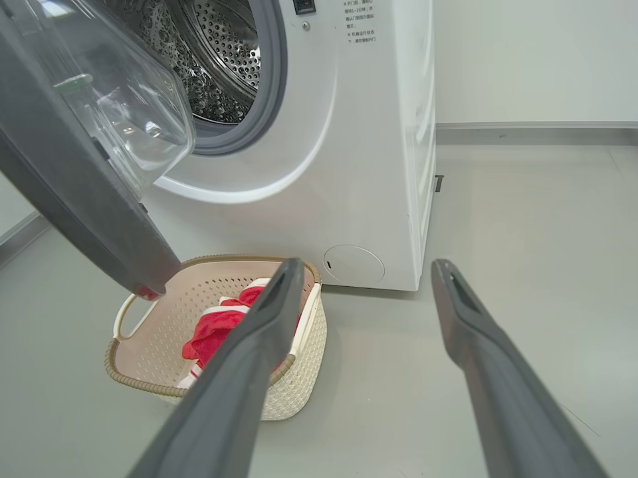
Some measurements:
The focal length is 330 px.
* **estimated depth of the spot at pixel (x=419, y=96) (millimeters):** 449
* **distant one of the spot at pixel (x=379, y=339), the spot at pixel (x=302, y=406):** spot at pixel (x=379, y=339)
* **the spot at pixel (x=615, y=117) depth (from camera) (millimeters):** 724
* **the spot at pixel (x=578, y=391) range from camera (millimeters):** 397
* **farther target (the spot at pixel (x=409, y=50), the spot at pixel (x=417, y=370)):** spot at pixel (x=417, y=370)
